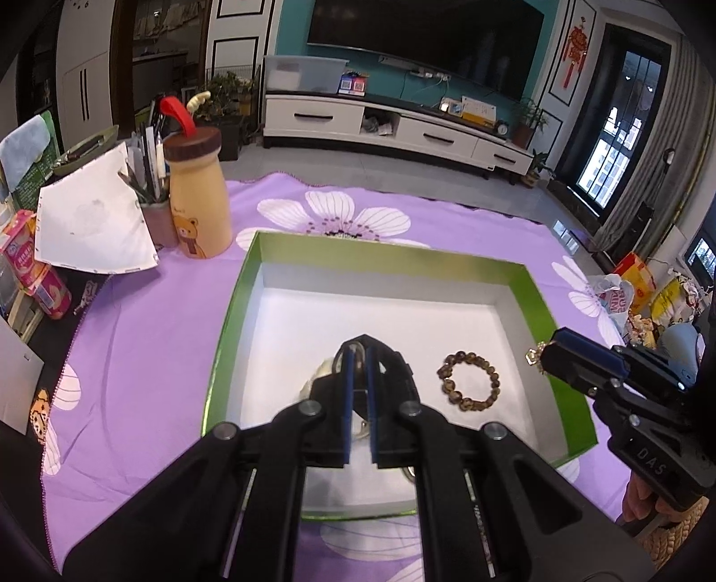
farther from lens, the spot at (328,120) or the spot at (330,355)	spot at (328,120)
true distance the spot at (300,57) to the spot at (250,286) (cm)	160.9
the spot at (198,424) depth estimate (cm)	16.7
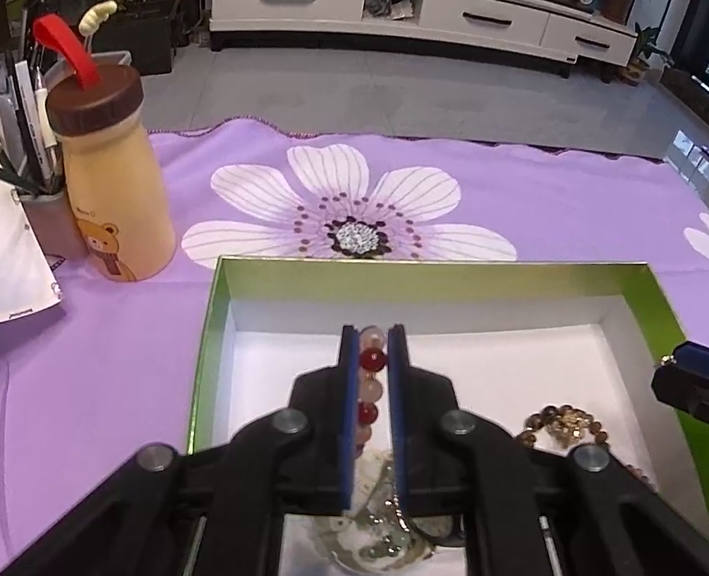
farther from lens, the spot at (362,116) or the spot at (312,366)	spot at (362,116)
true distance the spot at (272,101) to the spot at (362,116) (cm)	29.9
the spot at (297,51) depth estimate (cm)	154.5
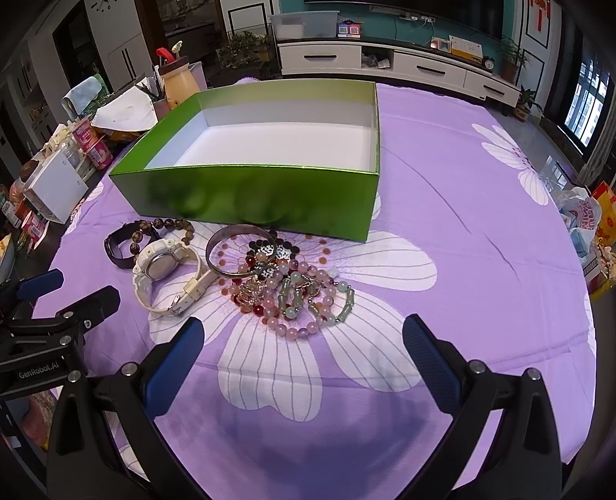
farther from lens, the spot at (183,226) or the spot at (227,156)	spot at (227,156)
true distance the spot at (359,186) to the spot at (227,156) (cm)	21.1
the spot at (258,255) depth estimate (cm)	19.9
